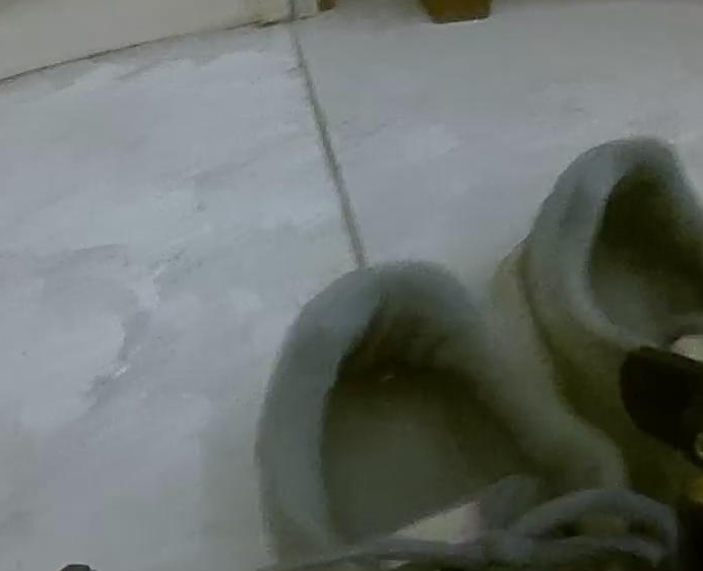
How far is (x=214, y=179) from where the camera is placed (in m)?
0.370

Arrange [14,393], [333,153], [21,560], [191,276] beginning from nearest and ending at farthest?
[21,560], [14,393], [191,276], [333,153]

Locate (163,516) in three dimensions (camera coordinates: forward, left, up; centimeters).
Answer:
(26.0, 6.8, -8.3)

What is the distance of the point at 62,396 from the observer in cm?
29.3

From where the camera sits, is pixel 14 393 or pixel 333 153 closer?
pixel 14 393

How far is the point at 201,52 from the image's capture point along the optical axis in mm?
444

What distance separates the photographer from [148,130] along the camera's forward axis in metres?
0.397

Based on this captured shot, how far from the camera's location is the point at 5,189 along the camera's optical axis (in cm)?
37.6

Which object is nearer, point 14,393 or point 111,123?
point 14,393

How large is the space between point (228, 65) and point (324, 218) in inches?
5.63

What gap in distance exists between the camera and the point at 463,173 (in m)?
0.367

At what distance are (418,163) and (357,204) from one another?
42 millimetres

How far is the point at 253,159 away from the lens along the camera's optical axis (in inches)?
14.90

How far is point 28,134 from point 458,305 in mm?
303

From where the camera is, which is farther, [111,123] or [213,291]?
[111,123]

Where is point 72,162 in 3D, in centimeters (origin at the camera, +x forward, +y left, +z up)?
(38.6, 14.8, 7.0)

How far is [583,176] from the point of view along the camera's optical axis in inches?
9.01

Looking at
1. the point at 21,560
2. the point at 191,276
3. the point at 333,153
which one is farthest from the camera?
the point at 333,153

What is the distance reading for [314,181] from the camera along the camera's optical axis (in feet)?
1.200

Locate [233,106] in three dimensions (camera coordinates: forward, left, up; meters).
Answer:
(0.406, 0.063, 0.100)

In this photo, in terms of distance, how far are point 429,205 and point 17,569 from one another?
0.238 metres

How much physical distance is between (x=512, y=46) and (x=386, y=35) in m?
0.076

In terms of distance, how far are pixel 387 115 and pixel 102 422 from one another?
0.217 meters
